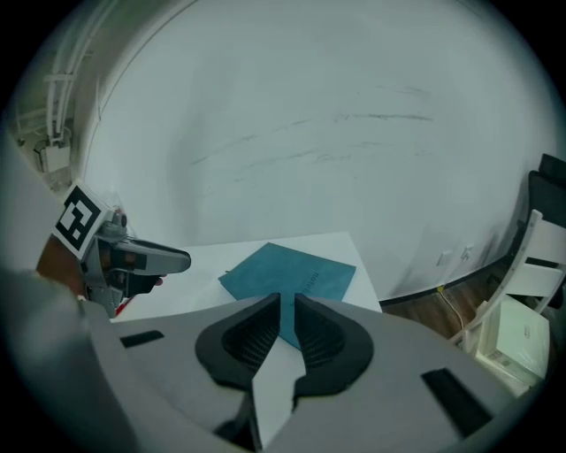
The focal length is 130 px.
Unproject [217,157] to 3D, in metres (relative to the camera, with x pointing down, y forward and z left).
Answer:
(-0.289, 0.478, 0.275)

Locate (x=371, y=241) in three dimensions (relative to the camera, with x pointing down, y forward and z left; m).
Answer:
(0.063, 0.522, -0.381)

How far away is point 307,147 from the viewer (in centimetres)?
41.5

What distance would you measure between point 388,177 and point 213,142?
68.9cm

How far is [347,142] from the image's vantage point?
382 mm

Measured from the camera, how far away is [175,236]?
0.75 meters

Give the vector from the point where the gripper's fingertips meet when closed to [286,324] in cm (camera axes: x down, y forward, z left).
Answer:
(7.4, 4.7, -1.0)

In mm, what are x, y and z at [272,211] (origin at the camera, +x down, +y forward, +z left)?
(-68, 544, 47)

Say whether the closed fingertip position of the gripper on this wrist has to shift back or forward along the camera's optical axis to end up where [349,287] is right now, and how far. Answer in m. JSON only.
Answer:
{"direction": "forward", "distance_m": 0.076}

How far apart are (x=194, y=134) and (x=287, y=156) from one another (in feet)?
1.40

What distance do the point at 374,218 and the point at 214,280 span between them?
0.58m

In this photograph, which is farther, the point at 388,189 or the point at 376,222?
the point at 376,222

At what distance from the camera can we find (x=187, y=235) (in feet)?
2.35

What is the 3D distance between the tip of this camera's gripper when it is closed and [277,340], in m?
0.09

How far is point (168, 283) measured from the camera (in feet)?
0.88

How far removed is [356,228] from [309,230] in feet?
0.64

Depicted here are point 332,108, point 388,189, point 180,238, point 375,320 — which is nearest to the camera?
point 375,320

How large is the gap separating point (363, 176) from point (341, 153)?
4.41 inches

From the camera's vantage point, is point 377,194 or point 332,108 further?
point 377,194

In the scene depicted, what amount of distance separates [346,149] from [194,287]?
58.7 cm

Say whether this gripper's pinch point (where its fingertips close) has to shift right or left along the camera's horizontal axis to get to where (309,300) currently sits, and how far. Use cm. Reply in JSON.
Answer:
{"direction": "right", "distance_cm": 2.7}

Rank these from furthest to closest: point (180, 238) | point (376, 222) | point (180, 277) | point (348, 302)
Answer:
point (180, 238)
point (376, 222)
point (180, 277)
point (348, 302)

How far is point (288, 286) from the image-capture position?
207 millimetres

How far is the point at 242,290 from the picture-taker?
21.9cm

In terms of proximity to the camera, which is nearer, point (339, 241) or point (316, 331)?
point (316, 331)

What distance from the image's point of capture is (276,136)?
41.4cm

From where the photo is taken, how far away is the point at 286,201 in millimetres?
515
